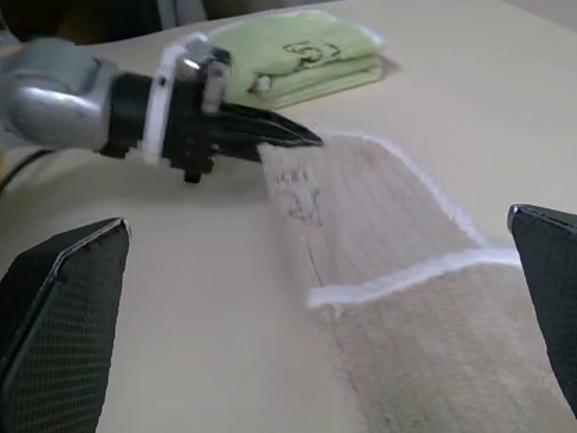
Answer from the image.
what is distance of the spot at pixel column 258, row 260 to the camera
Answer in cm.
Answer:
33.3 cm
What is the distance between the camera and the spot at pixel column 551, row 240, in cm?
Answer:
8.9 cm
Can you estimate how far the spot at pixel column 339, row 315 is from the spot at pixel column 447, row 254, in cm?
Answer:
7.4 cm
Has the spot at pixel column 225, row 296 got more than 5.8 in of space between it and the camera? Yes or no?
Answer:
yes
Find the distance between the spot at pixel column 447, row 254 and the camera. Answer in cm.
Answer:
31.4 cm
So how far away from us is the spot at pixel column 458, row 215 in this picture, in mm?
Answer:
346 mm
